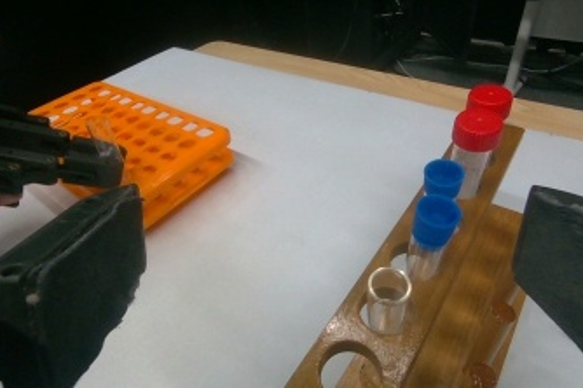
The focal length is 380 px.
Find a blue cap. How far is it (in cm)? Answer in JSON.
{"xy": [437, 217], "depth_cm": 14.4}
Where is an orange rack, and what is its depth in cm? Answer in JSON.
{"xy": [175, 144], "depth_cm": 34.4}
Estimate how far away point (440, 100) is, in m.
0.48
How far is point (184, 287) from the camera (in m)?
0.28
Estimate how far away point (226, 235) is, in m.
0.32
